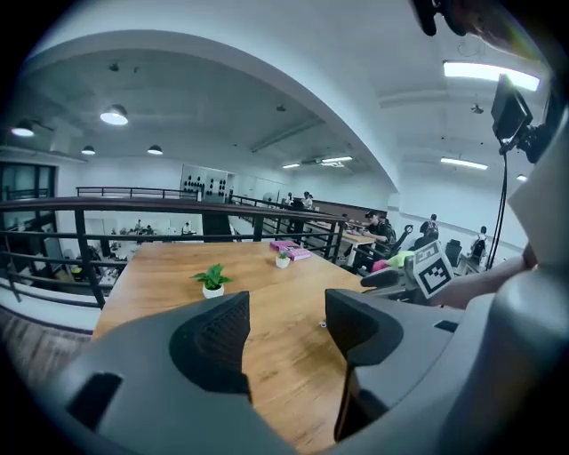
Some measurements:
The 3D distance between the point at x=279, y=120 and the point at x=264, y=266 comes to 413 cm.
Taking depth into account, the point at x=326, y=145 and the point at x=376, y=147 are 269 cm apart.
Measured from the camera, the closer of the point at x=377, y=242 and the point at x=264, y=266 is the point at x=264, y=266.
The point at x=279, y=120 is at a depth of 322 cm.
Of the two, the point at x=326, y=145 and the point at x=376, y=147, the farther is the point at x=326, y=145.
